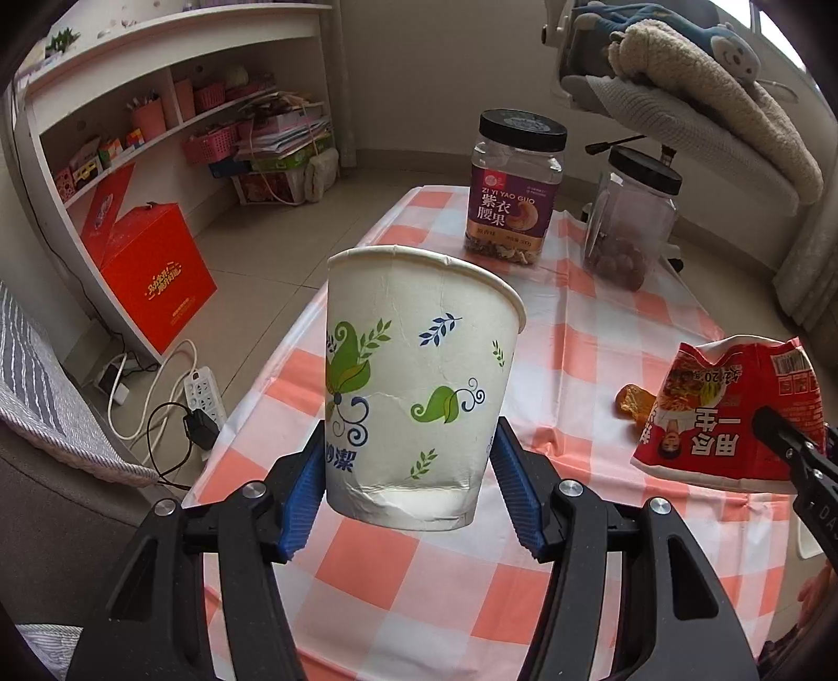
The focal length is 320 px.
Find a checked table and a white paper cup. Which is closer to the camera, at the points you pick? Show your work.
Checked table: pixel (587, 334), depth ≈ 29.1 cm
White paper cup: pixel (414, 382), depth ≈ 8.6 cm
Comparison: 8.6 < 29.1
Closer: white paper cup
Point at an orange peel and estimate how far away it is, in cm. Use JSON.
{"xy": [635, 403], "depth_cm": 23.5}
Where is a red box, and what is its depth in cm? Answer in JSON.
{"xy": [151, 262], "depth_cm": 54.2}
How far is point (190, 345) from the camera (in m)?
0.65
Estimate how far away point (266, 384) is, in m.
0.27
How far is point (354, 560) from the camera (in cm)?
18.1
